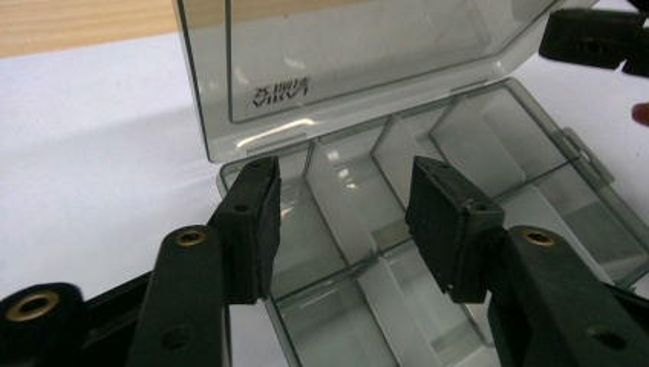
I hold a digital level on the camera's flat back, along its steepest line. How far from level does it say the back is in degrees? 29°
